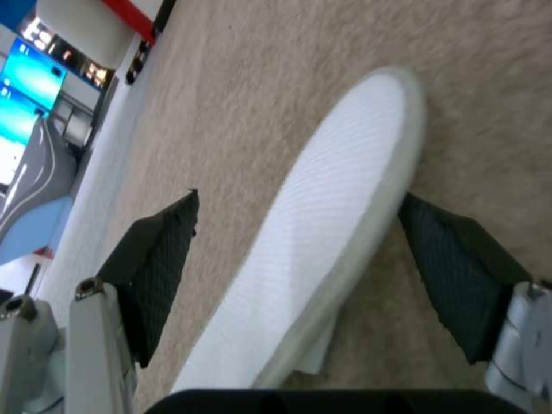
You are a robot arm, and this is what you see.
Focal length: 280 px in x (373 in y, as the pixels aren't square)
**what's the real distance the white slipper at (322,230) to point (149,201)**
45.1 centimeters.

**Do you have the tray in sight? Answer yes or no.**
No.

